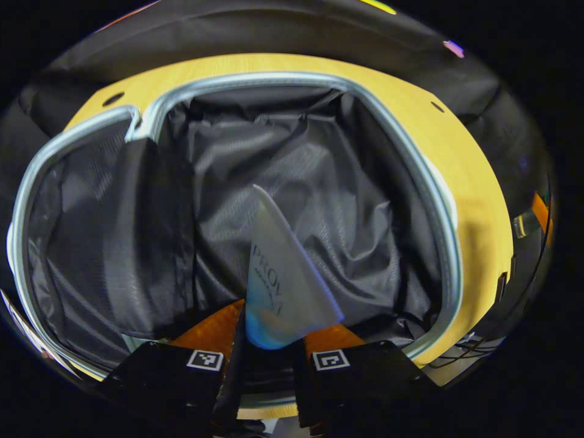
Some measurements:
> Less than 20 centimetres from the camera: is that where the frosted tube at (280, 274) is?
yep
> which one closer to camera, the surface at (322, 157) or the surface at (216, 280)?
the surface at (216, 280)
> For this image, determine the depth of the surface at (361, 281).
15.4 centimetres
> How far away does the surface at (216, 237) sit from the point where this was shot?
14.0 centimetres
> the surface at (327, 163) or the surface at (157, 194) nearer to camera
the surface at (157, 194)
